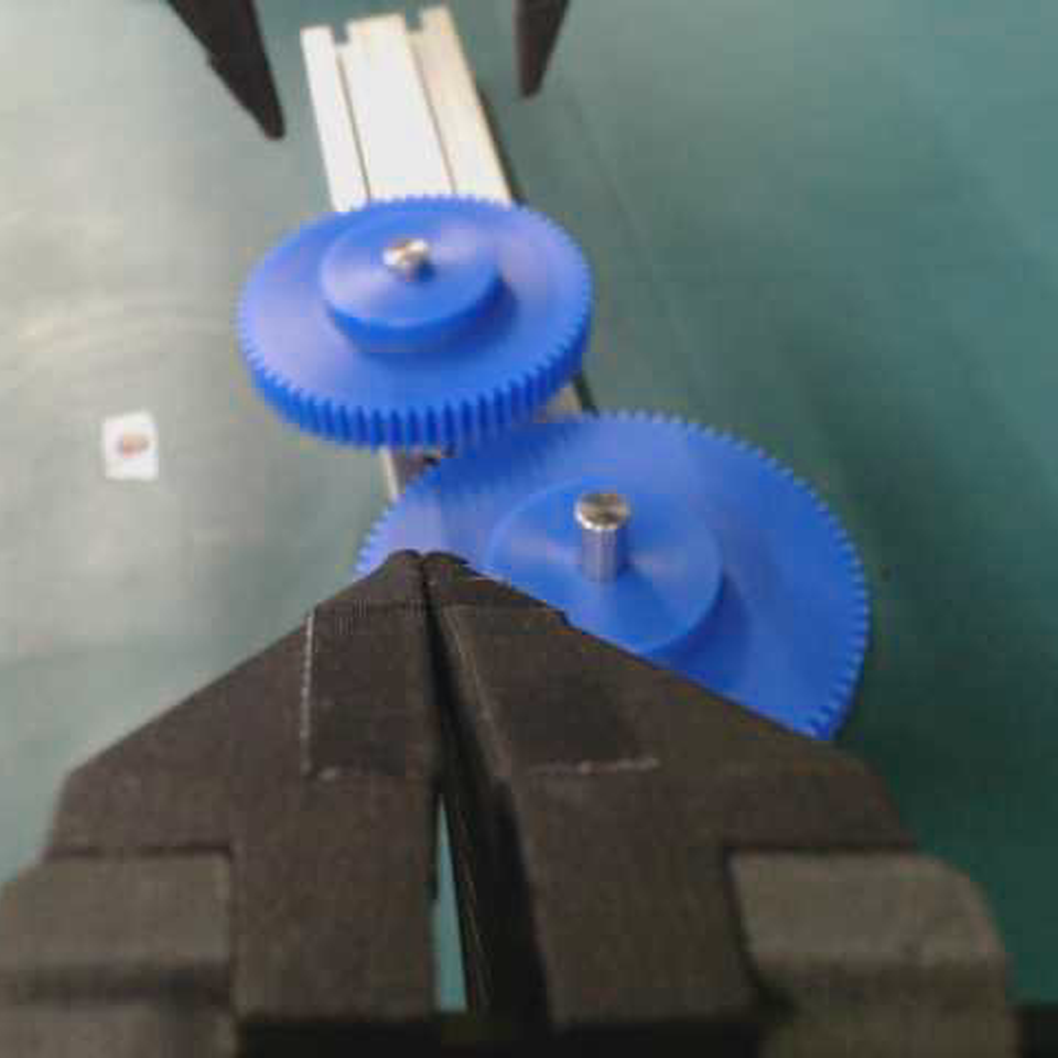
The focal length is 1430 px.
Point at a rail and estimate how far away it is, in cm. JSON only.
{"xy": [395, 87], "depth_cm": 57.0}
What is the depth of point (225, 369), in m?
0.512
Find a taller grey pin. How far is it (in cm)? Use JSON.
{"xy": [605, 530], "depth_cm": 33.2}
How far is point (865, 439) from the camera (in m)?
0.453
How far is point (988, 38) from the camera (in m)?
0.585
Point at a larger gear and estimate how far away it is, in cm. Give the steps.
Location: (657, 574)
Edge pixels: (435, 466), (865, 619)
Span in pixels = √((865 − 435)² + (619 − 466)²) = 456 px
Physical span ≈ 11.8 cm
Distance from the camera = focal length × physical span ÷ span in pixels = 1430 × 11.8 ÷ 456 = 37.0 cm
